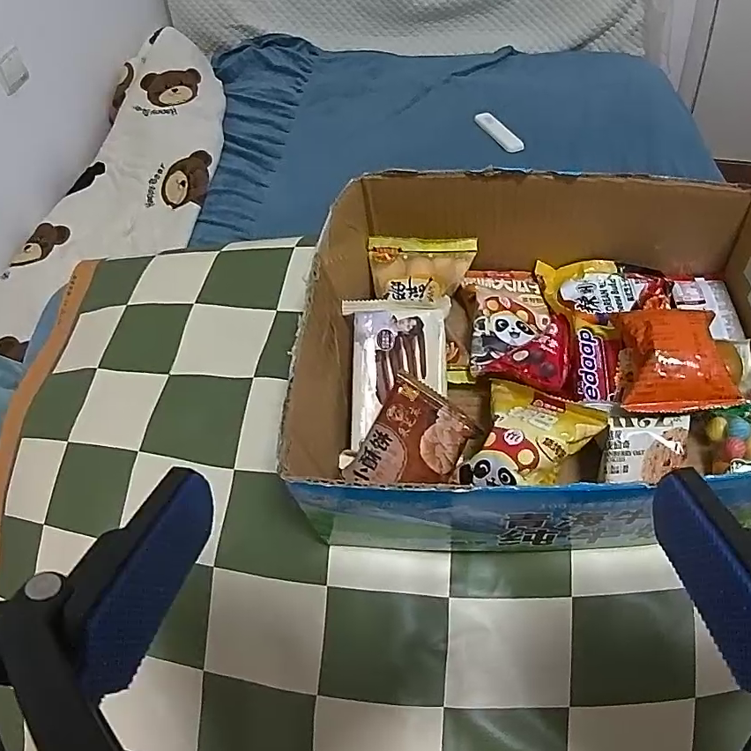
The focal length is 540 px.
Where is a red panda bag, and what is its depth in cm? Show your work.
Location: (515, 341)
Opposite edges: (472, 334), (570, 334)
Apparent size = 570 − 472 = 98 px
Actual size ≈ 6.9 cm
Depth = focal length × actual size ÷ apparent size = 540 × 6.9 ÷ 98 = 38.0 cm
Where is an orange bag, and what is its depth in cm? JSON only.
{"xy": [678, 363], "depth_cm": 29.9}
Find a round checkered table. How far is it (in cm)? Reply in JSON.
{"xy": [427, 685], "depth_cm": 25.8}
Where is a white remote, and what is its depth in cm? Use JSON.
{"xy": [499, 131], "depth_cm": 117.3}
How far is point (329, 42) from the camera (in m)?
1.442
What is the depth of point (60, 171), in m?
0.982
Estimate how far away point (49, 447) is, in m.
0.351
